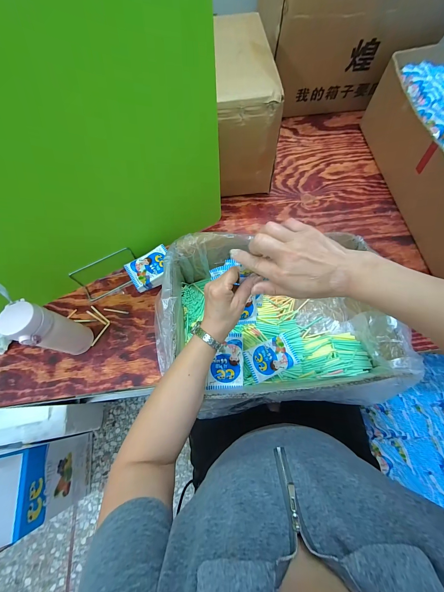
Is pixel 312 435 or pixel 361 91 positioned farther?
pixel 361 91

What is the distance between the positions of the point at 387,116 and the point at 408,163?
180 mm

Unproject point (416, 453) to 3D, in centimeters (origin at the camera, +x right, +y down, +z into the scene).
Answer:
(51.8, 41.8, 64.8)

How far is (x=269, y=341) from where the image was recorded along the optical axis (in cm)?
51.2

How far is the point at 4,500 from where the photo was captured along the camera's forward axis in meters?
0.681

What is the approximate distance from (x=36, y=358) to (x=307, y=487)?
24.64 inches

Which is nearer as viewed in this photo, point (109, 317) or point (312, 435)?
point (312, 435)

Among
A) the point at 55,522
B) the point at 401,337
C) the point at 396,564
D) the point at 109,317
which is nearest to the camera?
the point at 396,564

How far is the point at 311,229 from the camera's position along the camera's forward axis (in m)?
0.287

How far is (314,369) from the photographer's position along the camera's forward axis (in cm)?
48.7

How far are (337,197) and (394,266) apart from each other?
596 mm

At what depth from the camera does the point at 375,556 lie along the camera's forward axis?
172 millimetres

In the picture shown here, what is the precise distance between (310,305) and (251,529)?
0.449 metres

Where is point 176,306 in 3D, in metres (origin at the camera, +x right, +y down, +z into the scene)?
(-0.084, 0.020, 0.460)

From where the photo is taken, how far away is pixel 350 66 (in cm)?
76.8

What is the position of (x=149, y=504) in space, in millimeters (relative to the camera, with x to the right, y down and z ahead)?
(-79, 229, 273)

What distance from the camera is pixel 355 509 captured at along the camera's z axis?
0.744 ft

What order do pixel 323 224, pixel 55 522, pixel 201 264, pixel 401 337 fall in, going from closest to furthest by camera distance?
pixel 401 337 → pixel 201 264 → pixel 323 224 → pixel 55 522

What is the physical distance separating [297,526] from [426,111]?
0.960m

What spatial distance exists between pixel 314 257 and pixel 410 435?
2.297ft

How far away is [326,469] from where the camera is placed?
0.267 metres

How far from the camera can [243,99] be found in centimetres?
50.4

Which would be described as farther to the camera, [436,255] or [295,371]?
[436,255]
